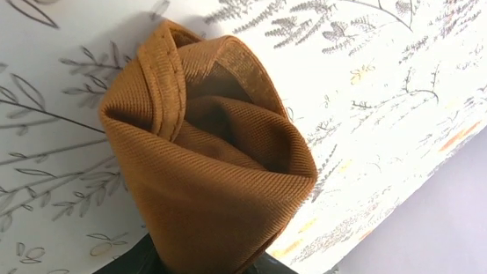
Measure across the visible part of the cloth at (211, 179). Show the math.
Actual size: about 4.3 cm
Edge pixels: (135, 202), (308, 151)
Apparent size = sqrt((308 - 135)^2 + (202 - 151)^2) = 180 px
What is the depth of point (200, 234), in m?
0.08
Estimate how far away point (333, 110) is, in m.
0.16
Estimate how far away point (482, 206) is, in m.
0.51
